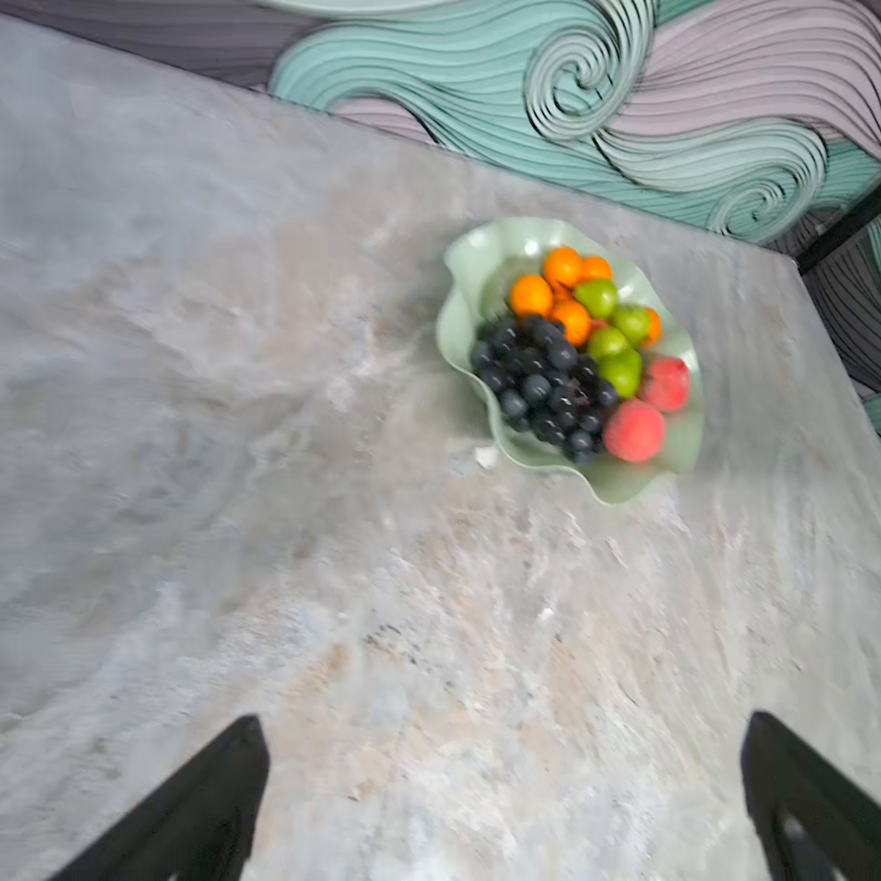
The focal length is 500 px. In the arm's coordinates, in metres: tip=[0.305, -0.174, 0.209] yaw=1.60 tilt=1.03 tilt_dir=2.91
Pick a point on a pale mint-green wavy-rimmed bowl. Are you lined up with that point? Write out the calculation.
Pale mint-green wavy-rimmed bowl: pixel (503, 249)
Where the gripper would land if lowered vertically: (344, 746)
Error right in the picture ≈ 0.065 m
Error up in the picture ≈ 0.314 m
Picture right, in the arm's axes = (cos(yaw), sin(yaw)) = (cos(1.60), sin(1.60)) = (-0.029, 1.000)
Picture up, in the arm's axes = (-sin(yaw), cos(yaw)) = (-1.000, -0.029)
Move = error right × picture right + error up × picture up = 0.065 × (-0.029, 1.000) + 0.314 × (-1.000, -0.029) = (-0.316, 0.056) m
New position = tip + move = (0.305, -0.174) + (-0.316, 0.056) = (-0.011, -0.118) m
Distance to move = √((-0.316)² + 0.056²) = 0.321 m
Lined up (within 0.02 m)? 0.321 ≥ 0.02, so no
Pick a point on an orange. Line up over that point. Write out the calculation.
Orange: pixel (571, 313)
Where the gripper would land if lowered vertically: (344, 746)
Error right in the picture ≈ 0.123 m
Error up in the picture ≈ 0.273 m
Picture right, in the arm's axes = (cos(yaw), sin(yaw)) = (cos(1.60), sin(1.60)) = (-0.029, 1.000)
Picture up, in the arm's axes = (-sin(yaw), cos(yaw)) = (-1.000, -0.029)
Move = error right × picture right + error up × picture up = 0.123 × (-0.029, 1.000) + 0.273 × (-1.000, -0.029) = (-0.277, 0.115) m
New position = tip + move = (0.305, -0.174) + (-0.277, 0.115) = (0.028, -0.059) m
Distance to move = √((-0.277)² + 0.115²) = 0.300 m
Already lined up (within 0.02 m)? 0.300 ≥ 0.02, so no
